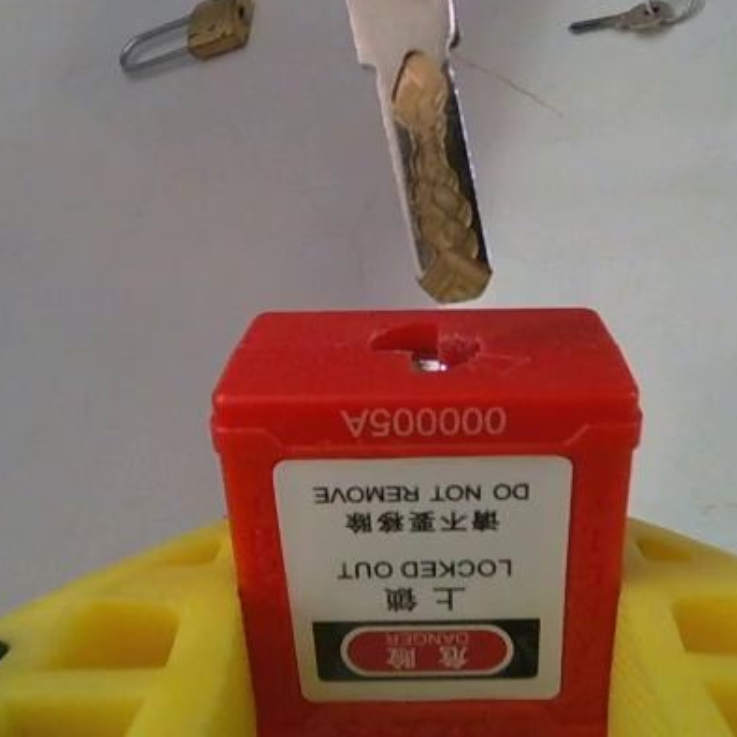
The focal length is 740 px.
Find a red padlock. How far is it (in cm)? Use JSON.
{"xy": [425, 494], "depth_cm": 6.7}
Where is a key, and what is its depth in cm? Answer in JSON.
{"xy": [431, 158], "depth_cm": 7.0}
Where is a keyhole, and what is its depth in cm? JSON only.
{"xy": [431, 341], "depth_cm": 7.6}
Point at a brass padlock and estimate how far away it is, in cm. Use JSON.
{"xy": [191, 28], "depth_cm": 33.7}
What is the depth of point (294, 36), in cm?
32.4
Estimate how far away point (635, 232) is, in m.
0.220
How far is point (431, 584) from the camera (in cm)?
7.0
